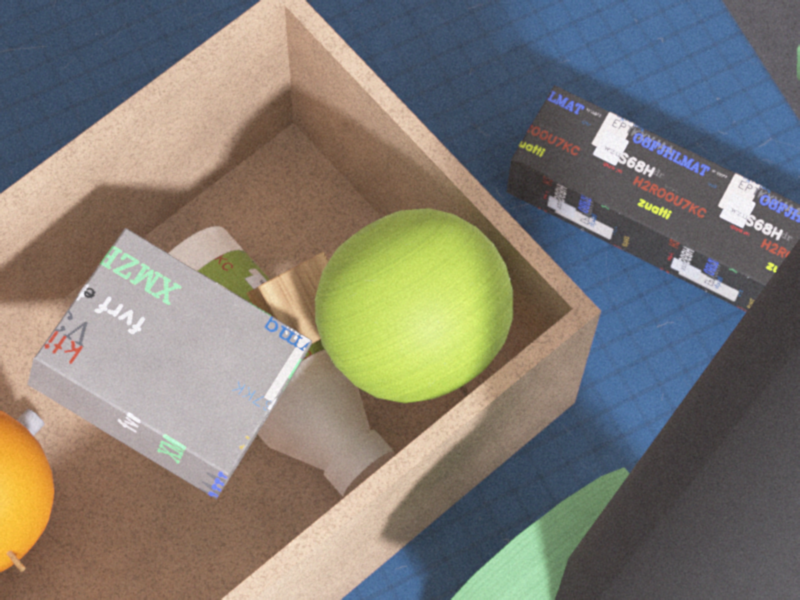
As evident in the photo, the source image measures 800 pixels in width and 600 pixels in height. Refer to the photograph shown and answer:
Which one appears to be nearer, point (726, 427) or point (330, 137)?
point (726, 427)

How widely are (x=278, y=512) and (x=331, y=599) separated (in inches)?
1.96

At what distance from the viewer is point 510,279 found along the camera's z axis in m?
0.91

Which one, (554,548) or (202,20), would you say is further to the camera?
(202,20)

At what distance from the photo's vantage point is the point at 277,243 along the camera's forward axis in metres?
1.01

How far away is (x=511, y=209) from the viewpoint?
1.02 meters

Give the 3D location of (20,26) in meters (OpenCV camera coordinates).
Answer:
(-0.186, -0.134, 1.049)

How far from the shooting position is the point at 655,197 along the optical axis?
979 mm

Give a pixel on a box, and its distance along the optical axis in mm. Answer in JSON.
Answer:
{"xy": [168, 362], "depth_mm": 866}

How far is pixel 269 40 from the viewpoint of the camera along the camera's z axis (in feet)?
3.08

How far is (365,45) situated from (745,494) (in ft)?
1.50

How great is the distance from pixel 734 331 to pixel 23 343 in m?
0.44

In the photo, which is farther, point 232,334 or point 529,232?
point 529,232

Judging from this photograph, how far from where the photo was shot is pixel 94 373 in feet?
2.81

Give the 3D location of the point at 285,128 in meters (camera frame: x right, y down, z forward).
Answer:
(-0.055, -0.082, 1.028)

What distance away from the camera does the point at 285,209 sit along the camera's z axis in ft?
3.32

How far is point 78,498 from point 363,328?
0.629 feet

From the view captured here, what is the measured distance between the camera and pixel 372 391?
867 mm
